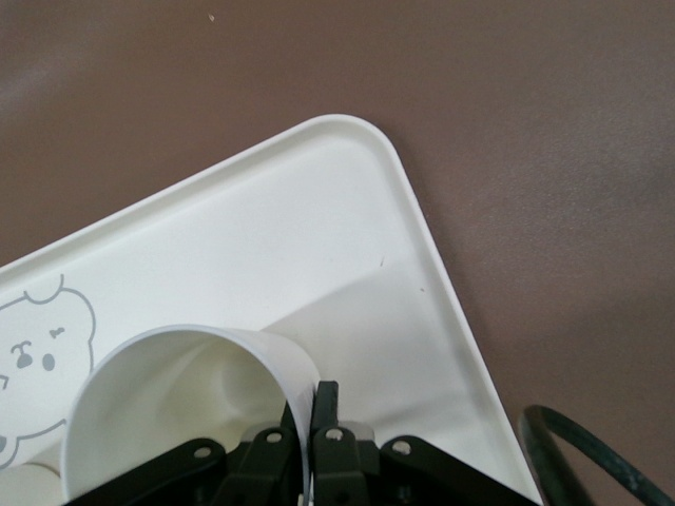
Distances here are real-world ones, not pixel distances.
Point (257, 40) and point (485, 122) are 5.1 inches apart.
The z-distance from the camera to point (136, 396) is 6.4 inches.
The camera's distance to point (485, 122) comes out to 7.6 inches.
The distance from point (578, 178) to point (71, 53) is 11.4 inches.
